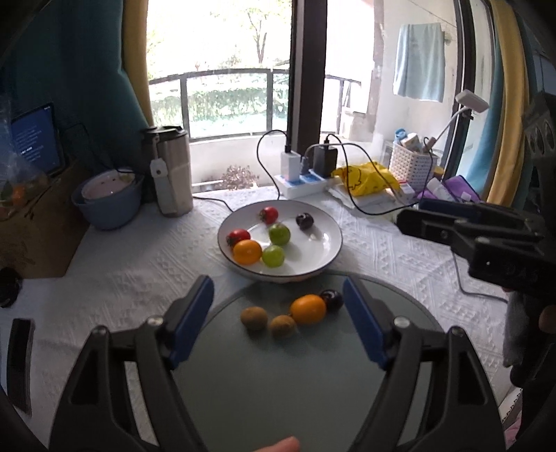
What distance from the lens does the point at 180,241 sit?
31.9cm

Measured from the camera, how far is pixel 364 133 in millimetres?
1948

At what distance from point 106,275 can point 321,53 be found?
2.050 ft

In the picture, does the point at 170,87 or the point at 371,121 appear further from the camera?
the point at 371,121

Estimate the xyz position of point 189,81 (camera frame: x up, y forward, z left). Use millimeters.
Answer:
(1190, 1366, 719)

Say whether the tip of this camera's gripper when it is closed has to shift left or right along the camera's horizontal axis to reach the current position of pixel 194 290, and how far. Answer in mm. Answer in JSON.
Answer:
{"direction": "left", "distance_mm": 40}

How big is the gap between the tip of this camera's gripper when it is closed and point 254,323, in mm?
94

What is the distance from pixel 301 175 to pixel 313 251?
22.3cm

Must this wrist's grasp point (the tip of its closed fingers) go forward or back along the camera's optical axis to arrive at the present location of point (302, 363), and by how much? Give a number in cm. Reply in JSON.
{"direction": "forward", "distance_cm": 4.6}

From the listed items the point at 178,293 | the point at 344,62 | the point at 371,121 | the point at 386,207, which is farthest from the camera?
the point at 371,121

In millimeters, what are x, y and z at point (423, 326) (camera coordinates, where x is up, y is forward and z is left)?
(-125, 194, -181)

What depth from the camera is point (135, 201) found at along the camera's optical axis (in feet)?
1.107

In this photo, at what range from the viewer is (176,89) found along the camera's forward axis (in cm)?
136.5

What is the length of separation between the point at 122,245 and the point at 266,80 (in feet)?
5.974

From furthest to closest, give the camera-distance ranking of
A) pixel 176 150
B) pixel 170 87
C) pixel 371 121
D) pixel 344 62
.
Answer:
pixel 371 121
pixel 344 62
pixel 170 87
pixel 176 150

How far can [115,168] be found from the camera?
1.185 feet

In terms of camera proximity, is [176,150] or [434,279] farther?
[176,150]

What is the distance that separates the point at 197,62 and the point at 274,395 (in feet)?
6.461

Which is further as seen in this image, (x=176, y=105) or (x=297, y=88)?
(x=176, y=105)

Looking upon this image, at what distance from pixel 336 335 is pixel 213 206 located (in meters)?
0.322

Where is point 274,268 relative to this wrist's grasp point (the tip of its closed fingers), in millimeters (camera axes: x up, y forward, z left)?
(-22, 141, 2)

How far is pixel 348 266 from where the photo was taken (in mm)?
287

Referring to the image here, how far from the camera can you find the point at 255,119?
5.742 feet

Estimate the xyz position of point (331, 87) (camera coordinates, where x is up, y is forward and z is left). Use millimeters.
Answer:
(1383, 1769, -553)

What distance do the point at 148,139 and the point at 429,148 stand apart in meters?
0.606

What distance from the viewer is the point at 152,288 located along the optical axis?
238mm

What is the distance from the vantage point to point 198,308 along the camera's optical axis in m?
0.091
